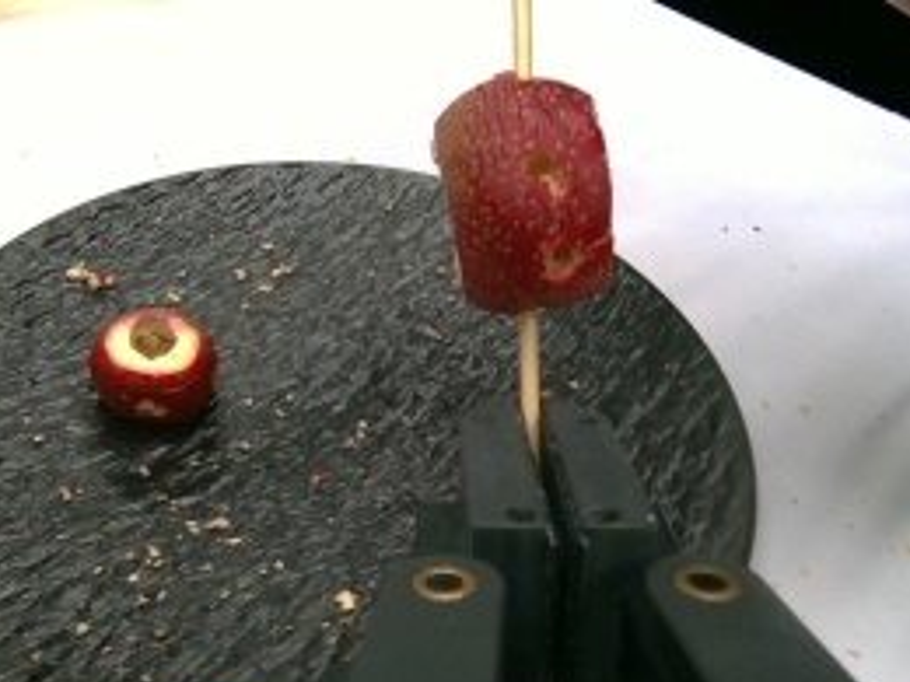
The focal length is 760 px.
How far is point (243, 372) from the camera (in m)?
0.207
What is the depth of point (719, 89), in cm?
41.7
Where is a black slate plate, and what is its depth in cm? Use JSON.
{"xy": [110, 561], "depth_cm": 15.8}
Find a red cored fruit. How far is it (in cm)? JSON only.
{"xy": [152, 358], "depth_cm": 18.6}
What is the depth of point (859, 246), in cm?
31.9
